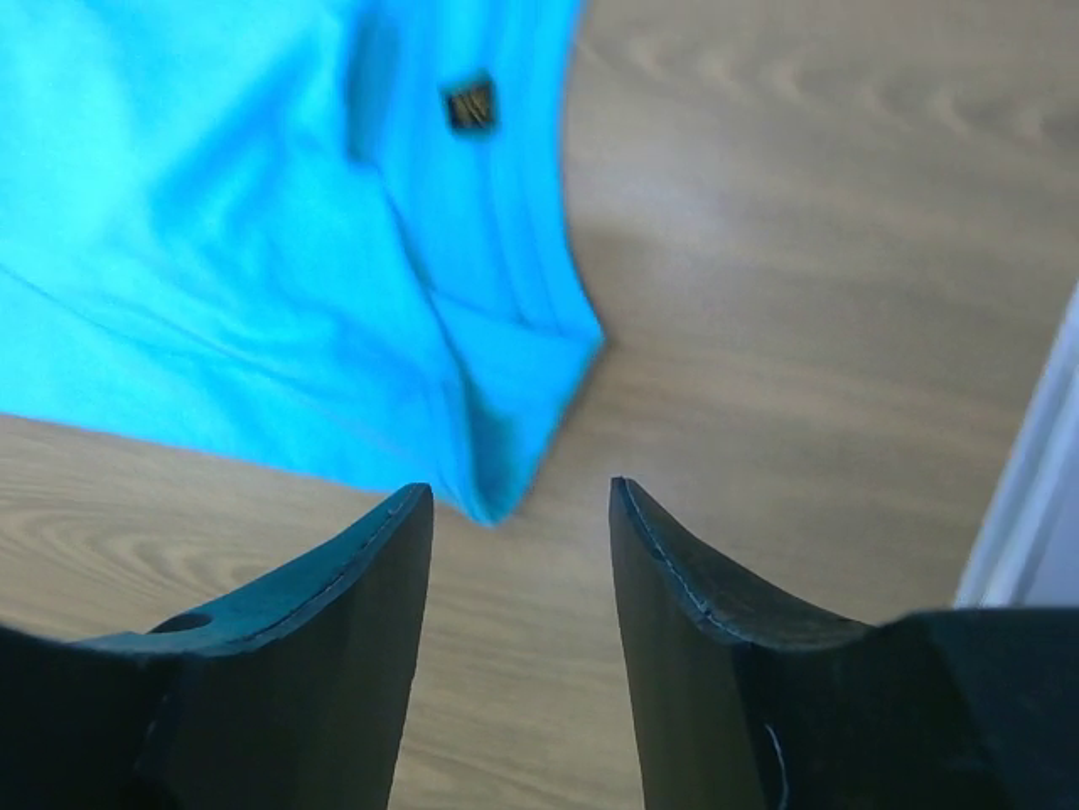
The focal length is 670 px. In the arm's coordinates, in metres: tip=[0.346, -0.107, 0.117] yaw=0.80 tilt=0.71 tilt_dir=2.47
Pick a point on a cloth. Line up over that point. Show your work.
Cloth: pixel (263, 262)
Spot straight below the gripper: (551, 421)
Gap right in the picture ≈ -0.095 m
Gap up in the picture ≈ 0.057 m
Picture right, in the arm's axes = (cos(yaw), sin(yaw)) = (cos(0.80), sin(0.80)) = (0.697, 0.717)
Picture up, in the arm's axes = (-sin(yaw), cos(yaw)) = (-0.717, 0.697)
Move = gap right · picture right + gap up · picture up = -0.095 · (0.697, 0.717) + 0.057 · (-0.717, 0.697) = (-0.107, -0.028) m
Target = tip + move = (0.346, -0.107) + (-0.107, -0.028) = (0.239, -0.135) m
Distance to move = √((-0.107)² + (-0.028)²) = 0.111 m
Lined up before the move (within 0.02 m)? 0.111 ≥ 0.02, so no
